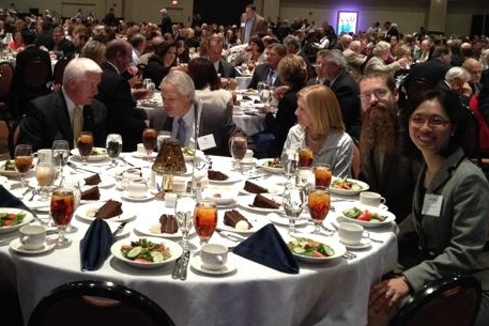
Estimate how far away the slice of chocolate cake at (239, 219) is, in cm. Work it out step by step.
Edges: (223, 216), (252, 225)
True size ≈ 11.7 cm
Size in the image = √((252 - 223)² + (225 - 216)²) = 30 px
Focal length ≈ 590 px
Depth = focal length · true size / size in the image = 590 · 11.7 / 30 = 230.1 cm
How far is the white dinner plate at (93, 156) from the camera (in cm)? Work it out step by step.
Edges: (69, 157), (108, 155)
True size ≈ 22.2 cm
Size in the image = √((108 - 69)² + (157 - 155)²) = 39 px
Depth = focal length · true size / size in the image = 590 · 22.2 / 39 = 335.8 cm
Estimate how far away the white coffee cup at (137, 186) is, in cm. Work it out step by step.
Edges: (127, 188), (148, 188)
True size ≈ 9.2 cm
Size in the image = 148 - 127 = 21 px
Depth = focal length · true size / size in the image = 590 · 9.2 / 21 = 258.5 cm
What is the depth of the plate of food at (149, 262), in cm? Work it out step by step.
Edges: (110, 250), (183, 253)
True size ≈ 23.6 cm
Size in the image = √((183 - 110)² + (253 - 250)²) = 73 px
Depth = focal length · true size / size in the image = 590 · 23.6 / 73 = 190.7 cm
